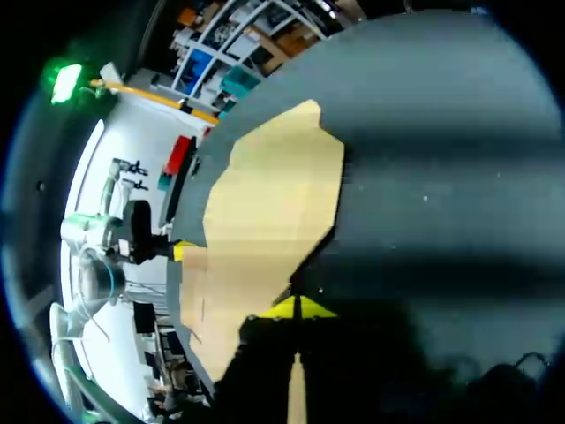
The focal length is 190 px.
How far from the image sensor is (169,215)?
42.13 inches

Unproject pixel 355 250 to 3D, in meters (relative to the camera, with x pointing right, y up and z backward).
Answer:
(0.038, -0.015, -0.111)

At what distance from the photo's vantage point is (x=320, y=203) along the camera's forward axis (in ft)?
0.45

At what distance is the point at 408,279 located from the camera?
83mm

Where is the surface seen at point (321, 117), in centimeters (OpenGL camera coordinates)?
(2.7, 10.8, -16.0)

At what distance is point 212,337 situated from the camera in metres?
0.22

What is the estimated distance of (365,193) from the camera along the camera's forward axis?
11.5cm

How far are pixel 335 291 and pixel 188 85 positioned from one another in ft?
11.90

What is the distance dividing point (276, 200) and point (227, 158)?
213 mm

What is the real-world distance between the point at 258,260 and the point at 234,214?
0.09 meters

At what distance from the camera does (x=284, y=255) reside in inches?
5.99

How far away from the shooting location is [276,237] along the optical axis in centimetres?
16.4

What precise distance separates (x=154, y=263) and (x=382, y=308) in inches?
125.50

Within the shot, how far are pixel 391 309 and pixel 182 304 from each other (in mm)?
375

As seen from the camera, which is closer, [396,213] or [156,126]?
[396,213]

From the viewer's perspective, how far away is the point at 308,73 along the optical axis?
203 millimetres

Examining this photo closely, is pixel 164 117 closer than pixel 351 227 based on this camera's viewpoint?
No

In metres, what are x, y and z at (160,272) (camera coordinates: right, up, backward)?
(-2.150, -0.732, -2.314)

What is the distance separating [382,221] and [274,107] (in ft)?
0.79

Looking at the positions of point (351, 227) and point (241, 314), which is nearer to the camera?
point (351, 227)

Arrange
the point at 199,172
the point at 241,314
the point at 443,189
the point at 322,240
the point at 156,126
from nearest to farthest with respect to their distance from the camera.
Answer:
1. the point at 443,189
2. the point at 322,240
3. the point at 241,314
4. the point at 199,172
5. the point at 156,126

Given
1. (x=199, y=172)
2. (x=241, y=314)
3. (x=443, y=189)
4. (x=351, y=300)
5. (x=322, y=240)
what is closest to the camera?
(x=443, y=189)

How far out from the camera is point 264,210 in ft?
0.61
